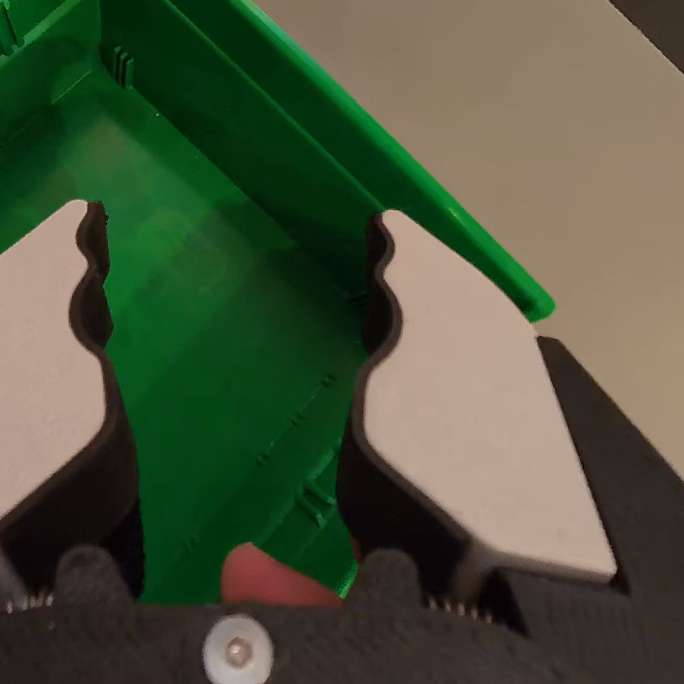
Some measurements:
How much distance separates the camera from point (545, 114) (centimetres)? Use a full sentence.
In this image, the depth of point (545, 114) is roughly 32.9 centimetres.

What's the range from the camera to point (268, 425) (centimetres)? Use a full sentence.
Looking through the camera, point (268, 425) is about 27.1 centimetres away.

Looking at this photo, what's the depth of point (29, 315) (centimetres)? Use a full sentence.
From the viewpoint of this photo, point (29, 315) is 8.4 centimetres away.

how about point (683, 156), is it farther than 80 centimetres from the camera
No.

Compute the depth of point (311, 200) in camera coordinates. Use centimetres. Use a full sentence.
From the lens, point (311, 200) is about 23.7 centimetres away.

